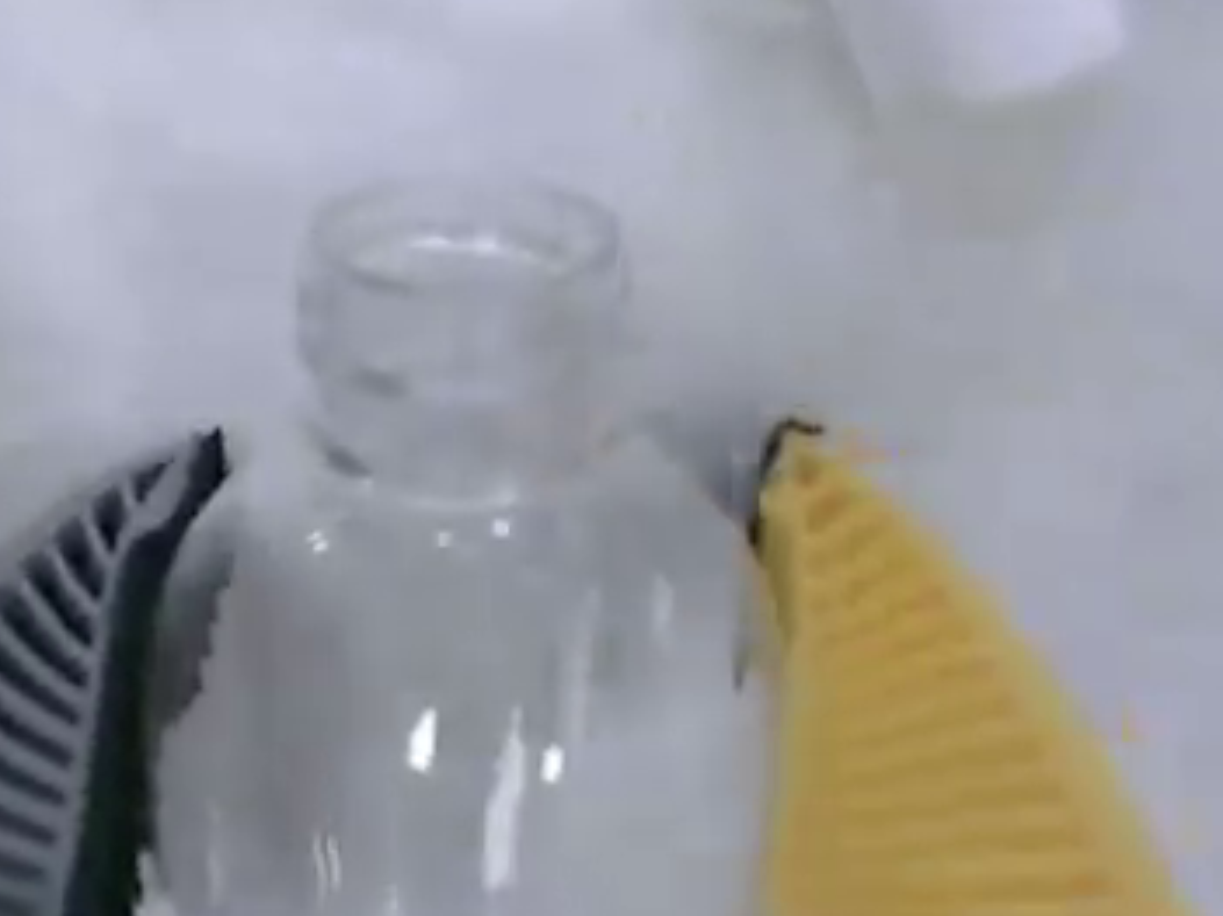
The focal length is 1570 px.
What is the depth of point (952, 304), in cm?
14.2
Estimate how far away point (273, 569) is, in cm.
10.9
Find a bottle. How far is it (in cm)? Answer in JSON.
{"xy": [461, 771], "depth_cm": 10.2}
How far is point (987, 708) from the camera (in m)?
0.099
